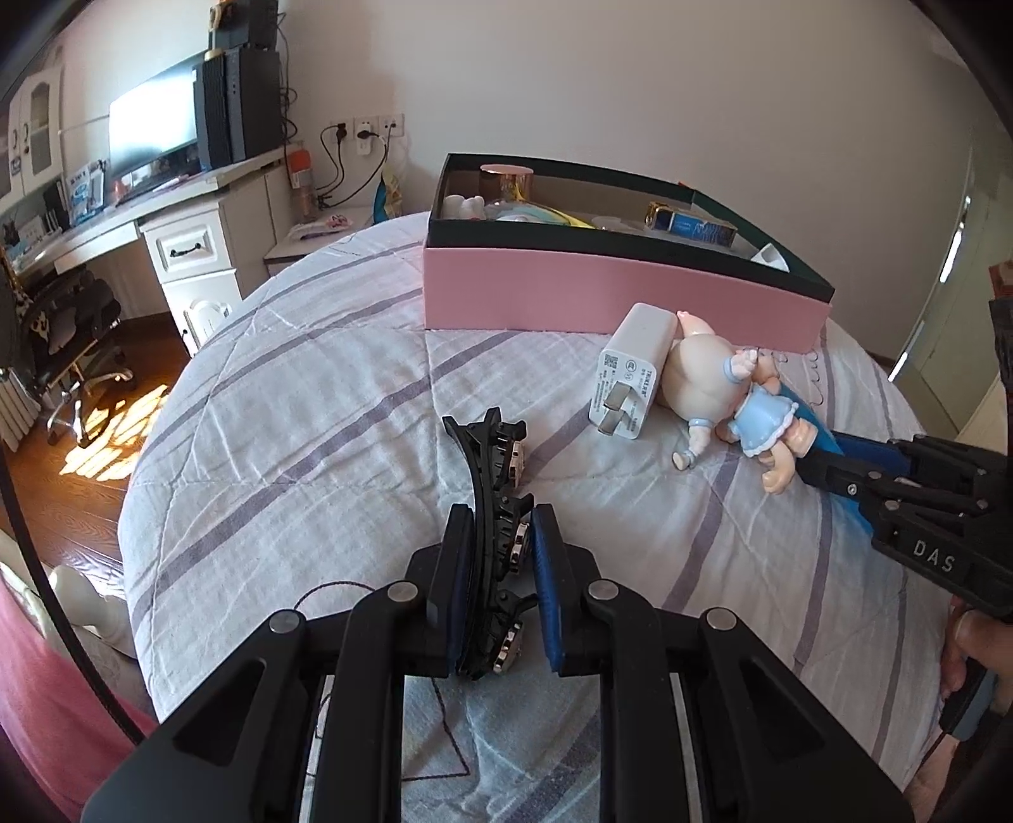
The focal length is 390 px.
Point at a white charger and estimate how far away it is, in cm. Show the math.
Pixel: (631, 364)
Endpoints: (598, 359), (659, 380)
Apparent size = sqrt((659 - 598)^2 + (380 - 359)^2) = 65 px
Actual size ≈ 2.5 cm
Distance from the camera = focal length * actual size / apparent size = 390 * 2.5 / 65 = 15.0 cm
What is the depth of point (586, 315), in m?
0.205
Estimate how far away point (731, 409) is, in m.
0.146
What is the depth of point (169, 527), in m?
0.103
